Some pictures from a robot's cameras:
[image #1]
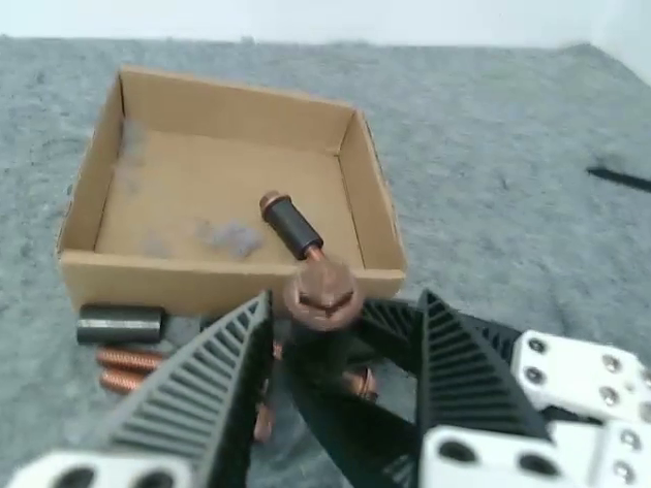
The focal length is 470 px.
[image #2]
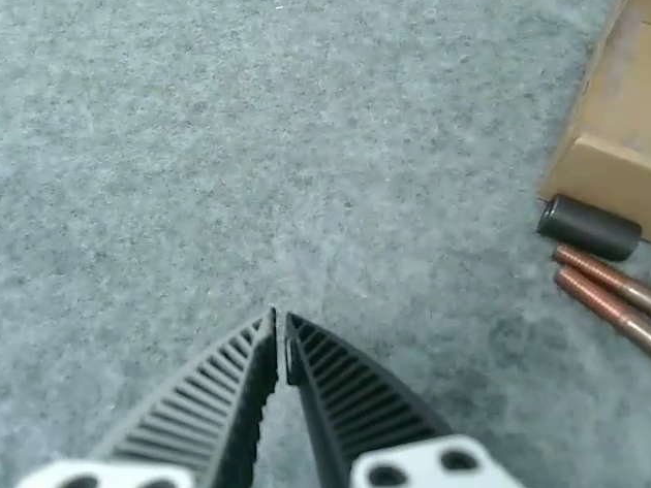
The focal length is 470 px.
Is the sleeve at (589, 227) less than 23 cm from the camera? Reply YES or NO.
YES.
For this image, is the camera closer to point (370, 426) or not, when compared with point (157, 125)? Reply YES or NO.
YES.
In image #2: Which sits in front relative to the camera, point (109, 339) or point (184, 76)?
Point (109, 339).
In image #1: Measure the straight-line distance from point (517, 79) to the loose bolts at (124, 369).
About 55 cm.
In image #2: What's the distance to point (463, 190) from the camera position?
About 22 cm.
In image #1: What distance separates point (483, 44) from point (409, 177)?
About 34 cm.
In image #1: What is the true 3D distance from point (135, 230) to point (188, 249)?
About 3 cm.
